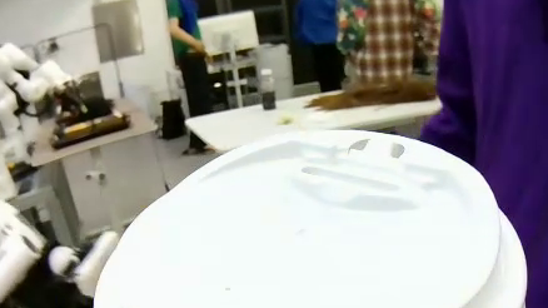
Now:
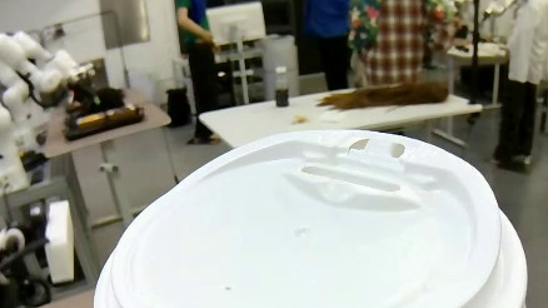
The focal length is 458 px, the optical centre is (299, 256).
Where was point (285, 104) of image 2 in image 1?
[273, 107]
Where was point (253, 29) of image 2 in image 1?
[246, 38]
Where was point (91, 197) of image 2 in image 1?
[84, 208]
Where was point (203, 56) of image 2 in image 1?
[195, 66]
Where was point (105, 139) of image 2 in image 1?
[91, 146]
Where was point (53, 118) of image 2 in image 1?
[42, 129]
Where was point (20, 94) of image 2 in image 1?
[9, 105]
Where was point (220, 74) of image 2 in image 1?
[216, 85]
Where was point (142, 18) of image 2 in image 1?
[136, 30]
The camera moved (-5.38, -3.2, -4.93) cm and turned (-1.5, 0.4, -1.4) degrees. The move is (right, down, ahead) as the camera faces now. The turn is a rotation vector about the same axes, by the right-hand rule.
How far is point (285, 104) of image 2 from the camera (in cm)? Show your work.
Match in image 1: (273, 107)
Lens distortion: too large to triangulate
Estimated depth ≈ 197.8 cm
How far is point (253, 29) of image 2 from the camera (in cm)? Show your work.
Match in image 1: (246, 38)
Lens distortion: too large to triangulate
Estimated depth ≈ 468.1 cm
